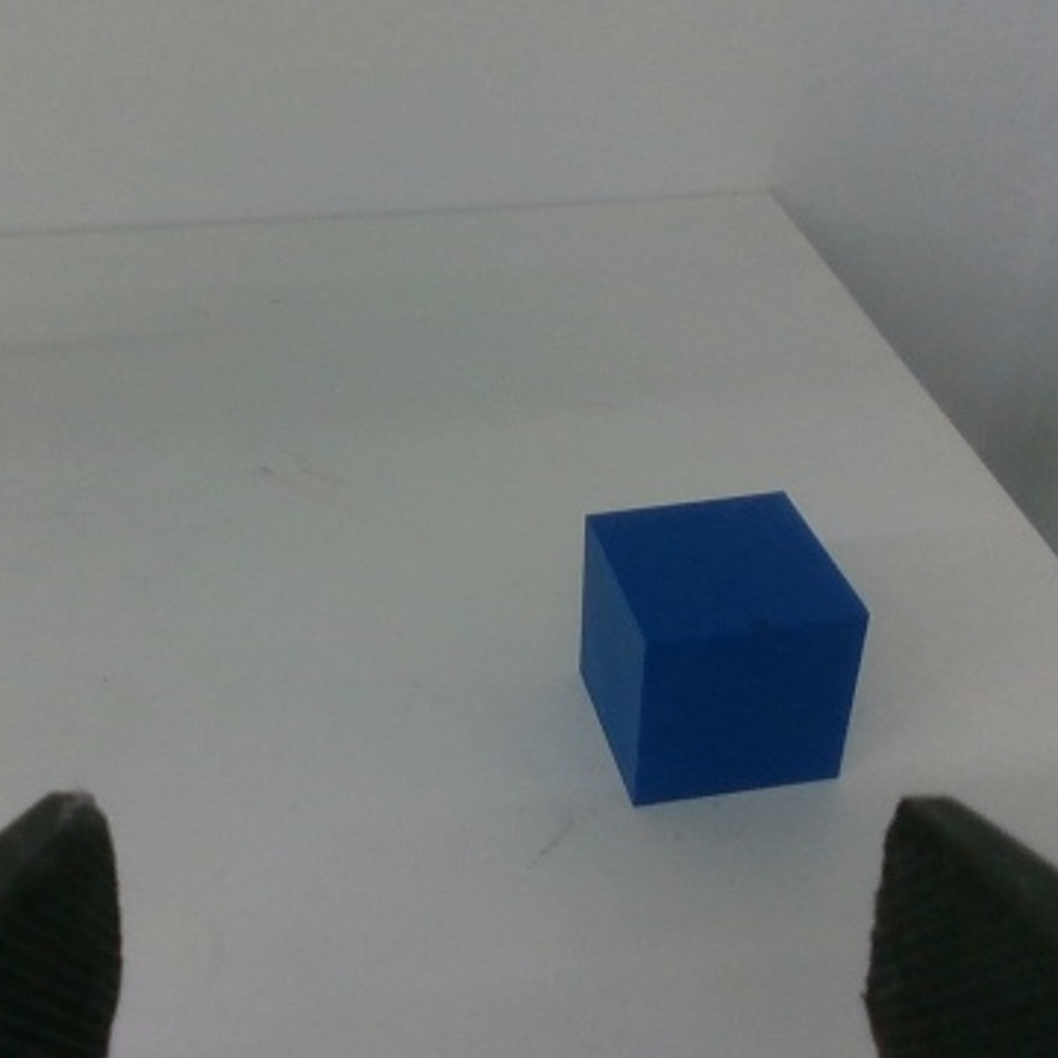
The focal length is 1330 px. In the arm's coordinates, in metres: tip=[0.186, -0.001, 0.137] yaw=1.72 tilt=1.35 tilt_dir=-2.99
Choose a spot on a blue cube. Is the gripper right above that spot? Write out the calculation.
Blue cube: at (718, 642)
Where the gripper would land: below the picture
Gap right in the picture ≈ 0.054 m
Gap up in the picture ≈ 0.145 m
Picture right, in the arm's axes = (cos(yaw), sin(yaw)) = (cos(1.72), sin(1.72)) = (-0.149, 0.989)
Picture up, in the arm's axes = (-sin(yaw), cos(yaw)) = (-0.989, -0.149)
Move = gap right × picture right + gap up × picture up = 0.054 × (-0.149, 0.989) + 0.145 × (-0.989, -0.149) = (-0.151, 0.032) m
New position = tip + move = (0.186, -0.001) + (-0.151, 0.032) = (0.035, 0.031) m
Length of the move = √((-0.151)² + 0.032²) = 0.154 m
Lined up (within 0.02 m)? 0.154 ≥ 0.02, so no
